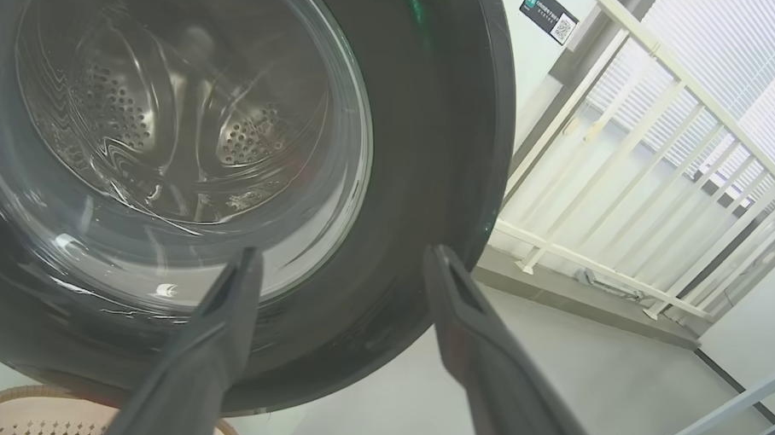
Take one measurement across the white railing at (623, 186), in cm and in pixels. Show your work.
Real size ≈ 83.5 cm
Edge pixels: (556, 256), (712, 96)
Size in pixels = √((712 − 556)² + (256 − 96)²) = 223 px
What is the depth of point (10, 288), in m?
0.34
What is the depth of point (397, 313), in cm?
33.7
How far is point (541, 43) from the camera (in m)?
0.39
